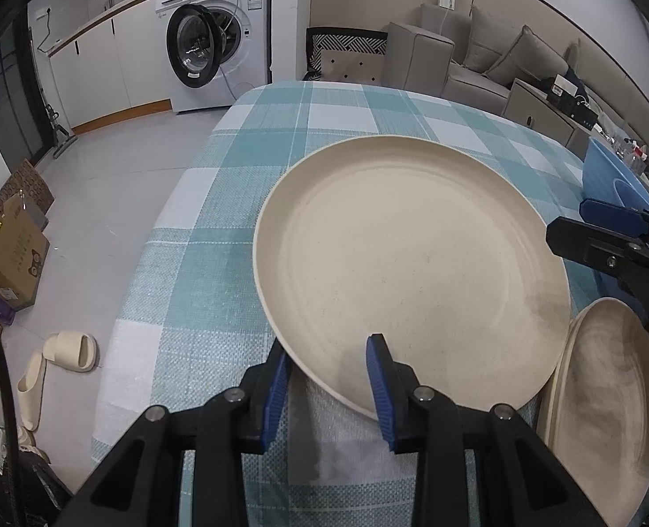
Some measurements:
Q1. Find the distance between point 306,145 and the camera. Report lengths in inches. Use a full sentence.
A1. Relative to the camera, point 306,145 sits at a depth of 9.4 in.

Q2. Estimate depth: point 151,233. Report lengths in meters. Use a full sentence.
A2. Looking through the camera, point 151,233 is about 0.168 m away.

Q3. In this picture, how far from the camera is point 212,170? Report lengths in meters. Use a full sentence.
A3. The estimated depth of point 212,170 from the camera is 0.213 m.

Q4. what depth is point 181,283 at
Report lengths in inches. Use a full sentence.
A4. Point 181,283 has a depth from the camera of 5.8 in.

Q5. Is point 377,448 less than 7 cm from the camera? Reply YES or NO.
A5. NO

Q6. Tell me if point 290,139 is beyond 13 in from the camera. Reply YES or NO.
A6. NO

